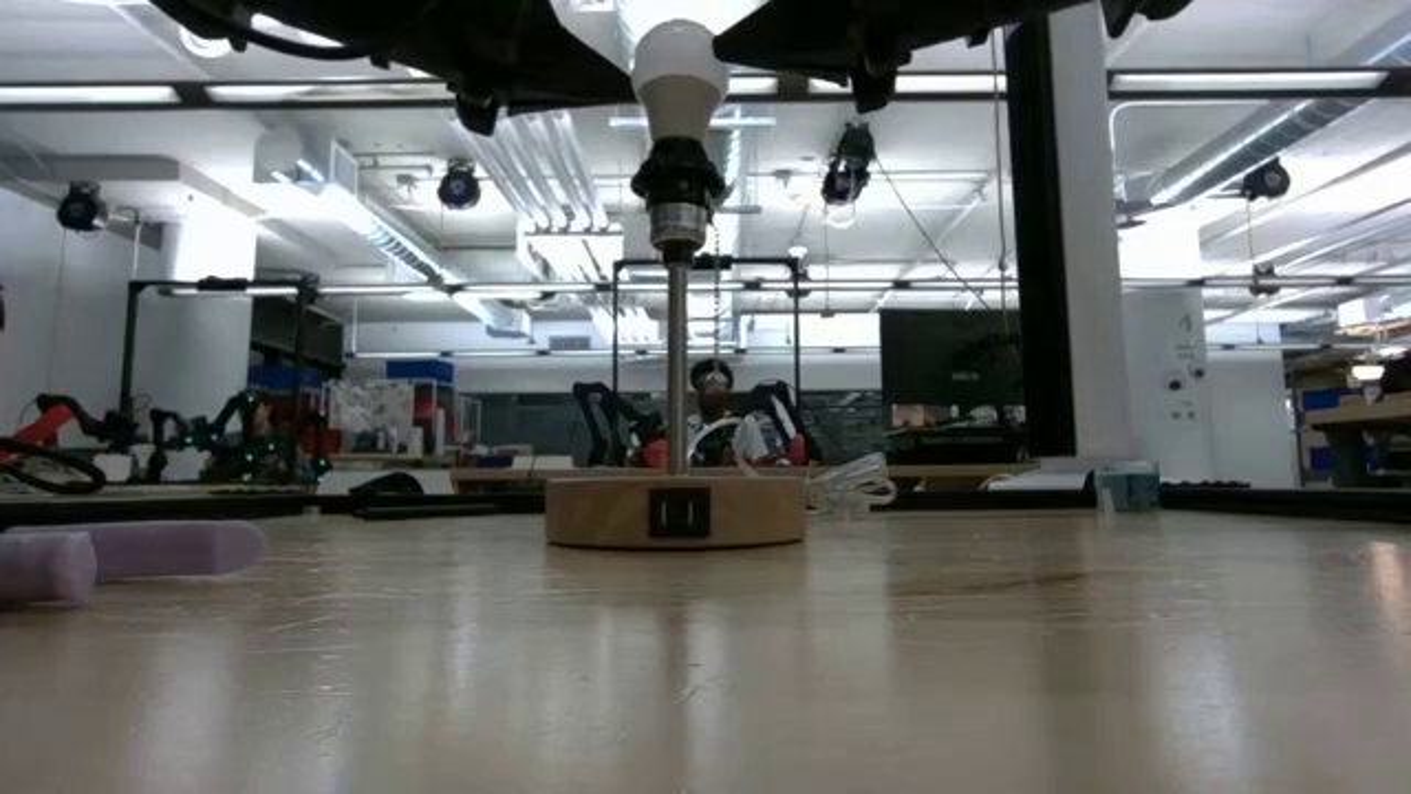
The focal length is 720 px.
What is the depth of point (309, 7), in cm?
36.3
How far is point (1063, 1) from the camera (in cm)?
36.6
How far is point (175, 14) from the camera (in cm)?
38.2
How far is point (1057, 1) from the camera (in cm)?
36.5
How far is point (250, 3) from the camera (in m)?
0.363
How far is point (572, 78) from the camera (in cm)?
40.8
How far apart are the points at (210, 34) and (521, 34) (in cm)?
17.9
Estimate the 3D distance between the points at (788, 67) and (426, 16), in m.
0.194
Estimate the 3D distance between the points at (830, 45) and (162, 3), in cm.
34.8
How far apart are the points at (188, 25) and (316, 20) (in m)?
0.086
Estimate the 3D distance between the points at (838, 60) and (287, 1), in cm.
28.2
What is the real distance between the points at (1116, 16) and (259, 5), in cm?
43.2
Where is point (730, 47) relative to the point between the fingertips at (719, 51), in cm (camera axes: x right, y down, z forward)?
0.6, 0.1, -0.8
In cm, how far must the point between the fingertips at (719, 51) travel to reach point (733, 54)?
1.2
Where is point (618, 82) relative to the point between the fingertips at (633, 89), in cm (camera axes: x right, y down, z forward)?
-0.8, 0.0, -1.0
